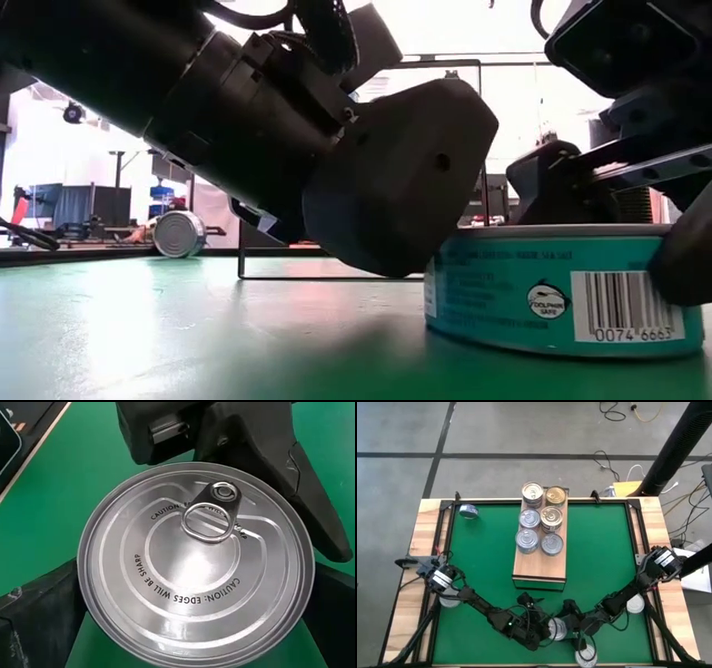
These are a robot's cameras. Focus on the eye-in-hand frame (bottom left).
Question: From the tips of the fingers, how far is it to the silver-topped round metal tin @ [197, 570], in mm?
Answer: around 15 mm

